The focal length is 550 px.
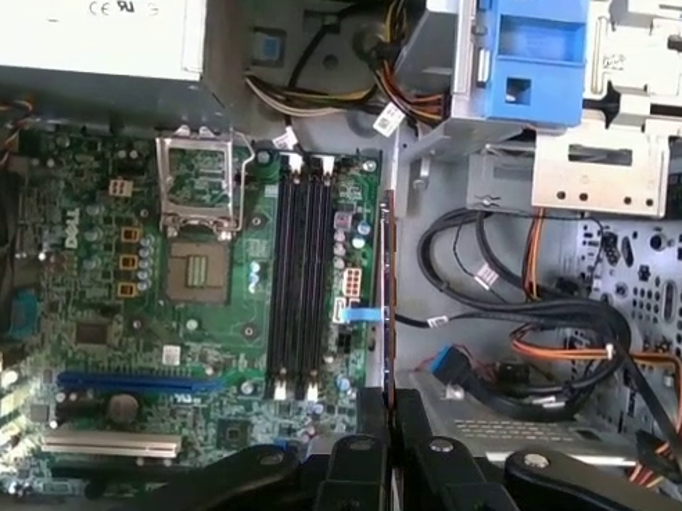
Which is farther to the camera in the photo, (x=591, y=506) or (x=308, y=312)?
(x=308, y=312)

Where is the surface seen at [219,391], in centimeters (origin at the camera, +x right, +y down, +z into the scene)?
(-8.3, 9.3, 38.1)

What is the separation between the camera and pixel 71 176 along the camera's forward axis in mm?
365

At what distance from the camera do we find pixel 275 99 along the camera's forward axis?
1.186ft

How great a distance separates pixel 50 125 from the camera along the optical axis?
368mm

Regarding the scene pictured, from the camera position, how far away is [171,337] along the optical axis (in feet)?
1.24

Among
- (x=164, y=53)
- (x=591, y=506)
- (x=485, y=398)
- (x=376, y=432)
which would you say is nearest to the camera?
(x=591, y=506)

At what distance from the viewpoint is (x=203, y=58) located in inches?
8.88

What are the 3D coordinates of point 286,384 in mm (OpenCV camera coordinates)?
(-36, 86, 369)

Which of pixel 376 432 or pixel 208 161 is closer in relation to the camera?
pixel 376 432

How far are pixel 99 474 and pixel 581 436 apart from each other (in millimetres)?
309

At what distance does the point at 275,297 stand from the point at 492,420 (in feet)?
0.52

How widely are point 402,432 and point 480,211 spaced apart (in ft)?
0.83

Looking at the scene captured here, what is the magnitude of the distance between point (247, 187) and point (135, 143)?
0.08 meters

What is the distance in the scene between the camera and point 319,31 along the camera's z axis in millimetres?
374

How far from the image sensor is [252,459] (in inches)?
4.30

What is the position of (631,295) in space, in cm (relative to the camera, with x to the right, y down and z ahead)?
(17.7, 2.5, 33.0)

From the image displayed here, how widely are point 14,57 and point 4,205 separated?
113 mm

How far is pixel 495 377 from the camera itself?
37.7 cm

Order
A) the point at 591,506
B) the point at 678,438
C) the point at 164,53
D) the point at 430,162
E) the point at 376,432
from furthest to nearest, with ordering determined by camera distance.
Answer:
the point at 430,162 > the point at 678,438 > the point at 164,53 > the point at 376,432 > the point at 591,506

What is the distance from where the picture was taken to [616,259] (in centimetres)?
34.9

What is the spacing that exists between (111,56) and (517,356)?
322 mm
